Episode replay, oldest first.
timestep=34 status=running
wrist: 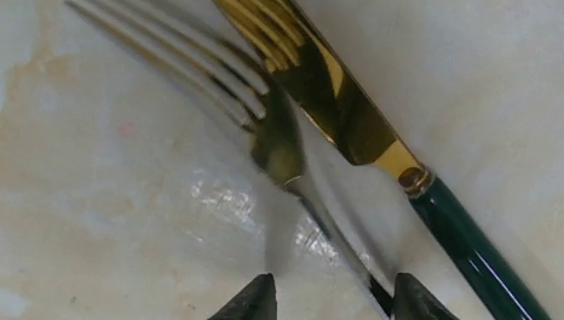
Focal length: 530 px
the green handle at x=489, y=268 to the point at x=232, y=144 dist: 0.075 meters.
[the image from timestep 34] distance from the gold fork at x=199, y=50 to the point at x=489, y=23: 0.063 meters.
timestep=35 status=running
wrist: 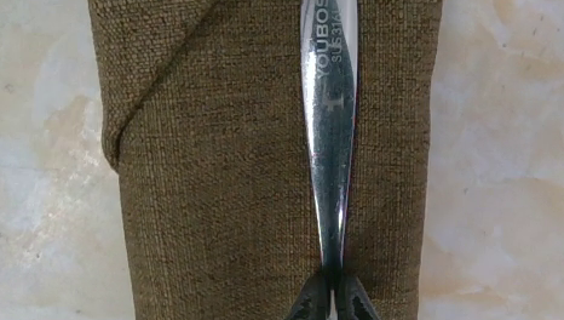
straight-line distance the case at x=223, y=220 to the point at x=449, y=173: 0.072 meters.
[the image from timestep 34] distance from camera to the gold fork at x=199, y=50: 0.122 meters.
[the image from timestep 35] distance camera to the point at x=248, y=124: 0.125 meters.
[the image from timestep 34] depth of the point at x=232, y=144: 0.133 meters.
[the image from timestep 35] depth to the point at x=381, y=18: 0.120 meters.
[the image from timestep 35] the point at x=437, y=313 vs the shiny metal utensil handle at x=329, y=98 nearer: The shiny metal utensil handle at x=329, y=98.
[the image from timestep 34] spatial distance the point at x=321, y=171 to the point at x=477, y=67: 0.045 meters.
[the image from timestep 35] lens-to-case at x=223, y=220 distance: 0.132 meters.
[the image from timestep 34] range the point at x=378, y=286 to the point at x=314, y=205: 0.034 meters.
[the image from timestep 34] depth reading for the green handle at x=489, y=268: 0.133 meters.
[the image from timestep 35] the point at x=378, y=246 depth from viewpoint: 0.135 meters.
